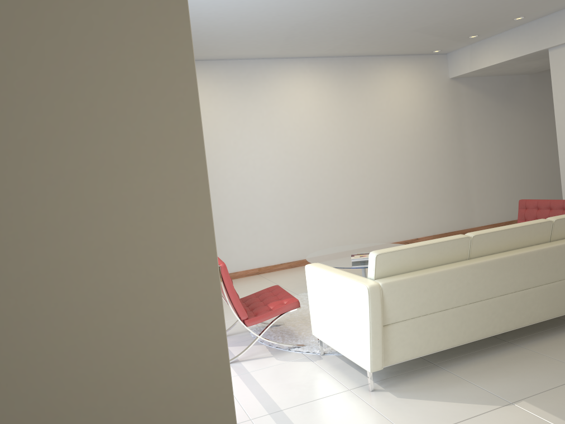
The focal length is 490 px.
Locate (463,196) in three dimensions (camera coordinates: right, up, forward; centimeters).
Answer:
(320, 27, 873)

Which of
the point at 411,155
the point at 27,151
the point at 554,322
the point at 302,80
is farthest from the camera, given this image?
the point at 411,155

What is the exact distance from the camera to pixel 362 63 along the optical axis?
7895 millimetres

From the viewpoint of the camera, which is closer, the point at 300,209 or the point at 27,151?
the point at 27,151

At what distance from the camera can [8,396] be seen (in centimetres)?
104

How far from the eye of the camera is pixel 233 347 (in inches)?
176

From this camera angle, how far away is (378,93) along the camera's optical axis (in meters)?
8.03

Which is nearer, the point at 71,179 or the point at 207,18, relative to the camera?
the point at 71,179

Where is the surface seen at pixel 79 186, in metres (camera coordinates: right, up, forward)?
(-0.44, 0.05, 1.07)

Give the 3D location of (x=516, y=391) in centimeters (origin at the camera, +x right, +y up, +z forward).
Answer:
(144, -110, 312)

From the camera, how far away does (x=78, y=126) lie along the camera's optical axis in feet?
3.49

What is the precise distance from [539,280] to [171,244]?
337 cm

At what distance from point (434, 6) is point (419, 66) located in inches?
108

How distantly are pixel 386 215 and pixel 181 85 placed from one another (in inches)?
288

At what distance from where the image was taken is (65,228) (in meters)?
1.07

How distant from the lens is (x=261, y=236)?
291 inches

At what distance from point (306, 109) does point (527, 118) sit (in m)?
4.54

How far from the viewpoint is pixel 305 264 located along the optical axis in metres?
7.66

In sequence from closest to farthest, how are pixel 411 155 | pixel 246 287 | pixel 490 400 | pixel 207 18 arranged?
pixel 490 400 < pixel 207 18 < pixel 246 287 < pixel 411 155

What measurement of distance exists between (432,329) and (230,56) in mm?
4949

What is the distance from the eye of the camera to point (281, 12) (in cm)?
519

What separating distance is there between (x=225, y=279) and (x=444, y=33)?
202 inches

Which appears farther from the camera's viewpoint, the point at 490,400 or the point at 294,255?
the point at 294,255
